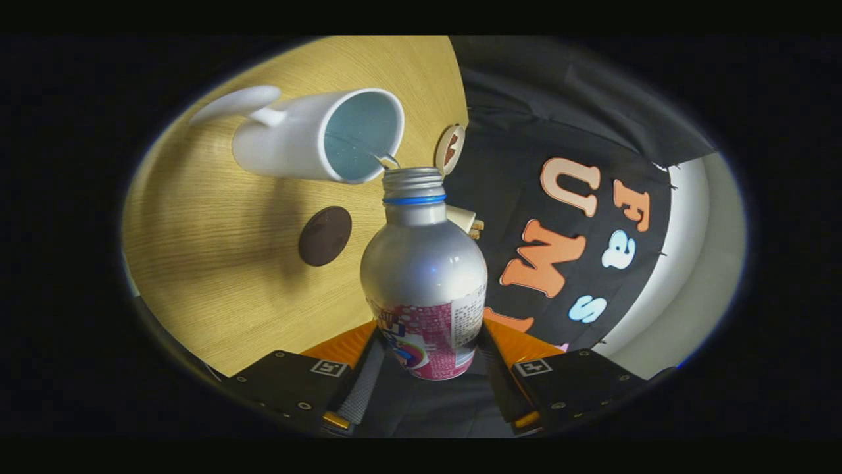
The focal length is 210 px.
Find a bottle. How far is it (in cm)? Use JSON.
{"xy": [422, 267], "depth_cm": 9.4}
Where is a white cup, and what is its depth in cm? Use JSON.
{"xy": [305, 137], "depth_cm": 8.2}
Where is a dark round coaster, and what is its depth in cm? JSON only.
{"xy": [325, 232], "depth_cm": 28.6}
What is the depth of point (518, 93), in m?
0.65
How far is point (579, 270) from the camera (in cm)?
75.8
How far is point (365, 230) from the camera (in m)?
0.42
